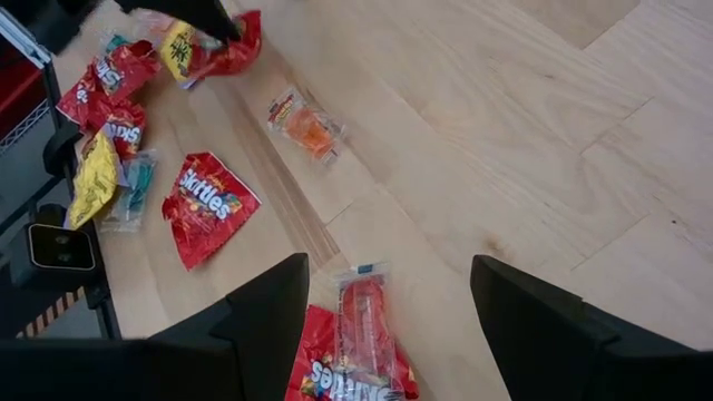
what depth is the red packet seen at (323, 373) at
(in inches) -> approx. 8 in
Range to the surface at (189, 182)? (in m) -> approx. 0.28 m
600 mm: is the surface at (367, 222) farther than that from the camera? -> no
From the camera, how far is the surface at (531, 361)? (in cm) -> approx. 8 cm
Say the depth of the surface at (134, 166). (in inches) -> approx. 12 in
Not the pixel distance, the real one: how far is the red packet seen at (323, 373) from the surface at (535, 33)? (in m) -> approx. 0.24 m
